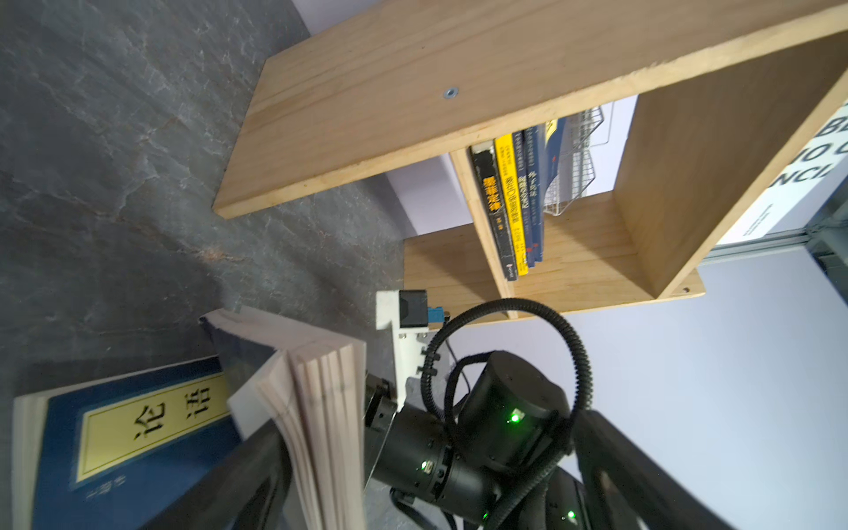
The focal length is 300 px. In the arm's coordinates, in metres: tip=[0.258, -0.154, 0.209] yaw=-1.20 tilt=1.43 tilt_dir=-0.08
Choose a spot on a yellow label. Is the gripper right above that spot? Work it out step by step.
Yellow label: at (128, 427)
Where the gripper would land: (32, 460)
Offset right in the image ≈ 0.022 m
Offset up in the image ≈ 0.016 m
Image right, in the arm's axes = (cos(yaw), sin(yaw)) = (cos(-1.20), sin(-1.20)) = (0.362, -0.932)
Image up, in the arm's axes = (-sin(yaw), cos(yaw)) = (0.932, 0.362)
Move = offset right × image right + offset up × image up = 0.022 × (0.362, -0.932) + 0.016 × (0.932, 0.362) = (0.023, -0.015) m
Goal = tip + move = (0.258, -0.154) + (0.023, -0.015) = (0.281, -0.169) m
Distance to move = √(0.023² + (-0.015)²) = 0.027 m
Lined up (within 0.02 m)? 0.027 ≥ 0.02, so no
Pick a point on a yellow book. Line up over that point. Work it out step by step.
Yellow book: at (505, 149)
Where the gripper would land: (32, 460)
Offset right in the image ≈ 0.031 m
Offset up in the image ≈ 0.162 m
Image right, in the arm's axes = (cos(yaw), sin(yaw)) = (cos(-1.20), sin(-1.20)) = (0.362, -0.932)
Image up, in the arm's axes = (-sin(yaw), cos(yaw)) = (0.932, 0.362)
Move = offset right × image right + offset up × image up = 0.031 × (0.362, -0.932) + 0.162 × (0.932, 0.362) = (0.162, 0.030) m
Goal = tip + move = (0.258, -0.154) + (0.162, 0.030) = (0.420, -0.124) m
Distance to move = √(0.162² + 0.030²) = 0.165 m
Lined up already (within 0.02 m)? 0.165 ≥ 0.02, so no
